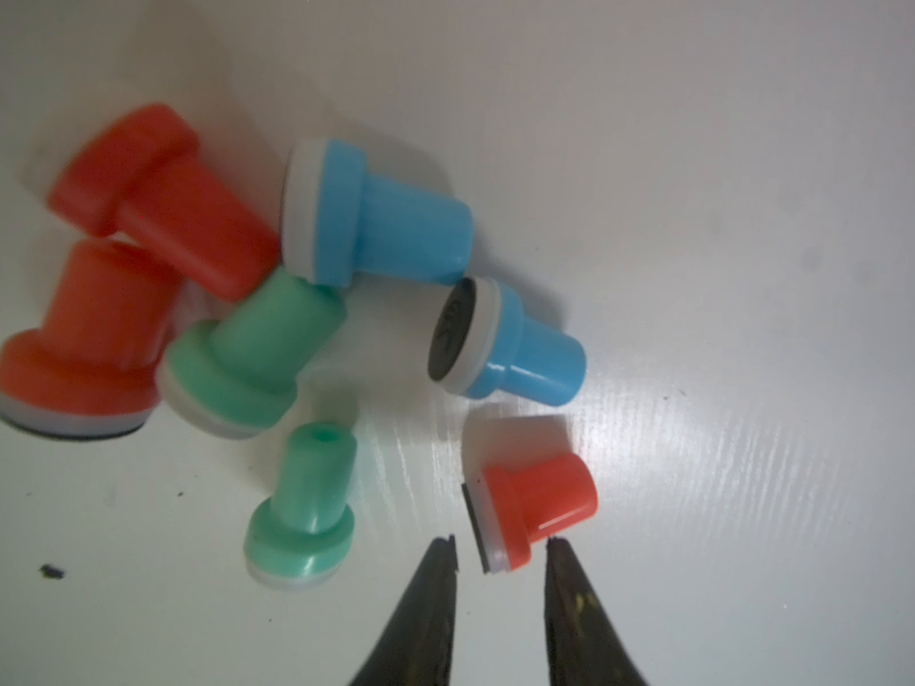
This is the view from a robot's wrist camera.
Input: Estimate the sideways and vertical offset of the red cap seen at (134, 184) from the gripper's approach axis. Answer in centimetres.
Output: left 6.5, up 8.1
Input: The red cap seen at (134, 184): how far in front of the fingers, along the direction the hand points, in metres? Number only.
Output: 0.010
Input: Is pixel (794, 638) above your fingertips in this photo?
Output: no
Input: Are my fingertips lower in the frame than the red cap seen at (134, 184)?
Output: yes
